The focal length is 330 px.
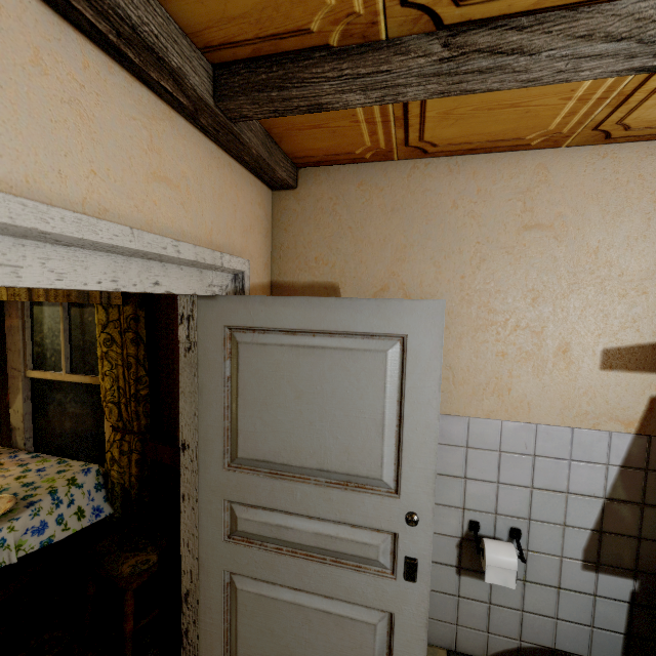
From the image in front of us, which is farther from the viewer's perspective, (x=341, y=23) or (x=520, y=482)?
(x=520, y=482)

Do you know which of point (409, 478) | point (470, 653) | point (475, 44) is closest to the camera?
point (475, 44)

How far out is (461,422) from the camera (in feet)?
6.24

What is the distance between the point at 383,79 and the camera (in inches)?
41.1

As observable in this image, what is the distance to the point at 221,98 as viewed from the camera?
1.18m

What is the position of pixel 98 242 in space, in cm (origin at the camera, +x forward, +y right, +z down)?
(90, -63, -23)

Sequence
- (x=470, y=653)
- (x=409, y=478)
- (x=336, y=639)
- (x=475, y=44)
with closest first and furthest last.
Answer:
(x=475, y=44) → (x=409, y=478) → (x=336, y=639) → (x=470, y=653)

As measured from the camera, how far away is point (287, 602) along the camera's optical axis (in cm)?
154

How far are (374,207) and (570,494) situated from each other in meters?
1.94

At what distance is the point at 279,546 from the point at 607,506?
1.74 metres

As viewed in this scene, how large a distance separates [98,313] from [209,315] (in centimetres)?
125

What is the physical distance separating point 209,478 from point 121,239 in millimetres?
1182

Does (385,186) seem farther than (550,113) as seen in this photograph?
Yes

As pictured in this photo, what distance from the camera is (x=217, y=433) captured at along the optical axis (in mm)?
1573

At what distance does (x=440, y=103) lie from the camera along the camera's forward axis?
52.7 inches

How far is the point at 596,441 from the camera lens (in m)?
1.74

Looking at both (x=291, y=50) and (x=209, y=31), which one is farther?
(x=291, y=50)

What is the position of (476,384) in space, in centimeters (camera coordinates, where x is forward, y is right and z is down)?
(187, 84, 32)

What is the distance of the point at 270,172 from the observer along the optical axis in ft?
5.91

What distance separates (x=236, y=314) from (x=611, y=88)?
172 cm

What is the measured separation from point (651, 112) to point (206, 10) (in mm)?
1745

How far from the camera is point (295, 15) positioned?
0.95 metres

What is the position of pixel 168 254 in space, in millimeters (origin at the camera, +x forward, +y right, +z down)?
(1151, -559, -257)
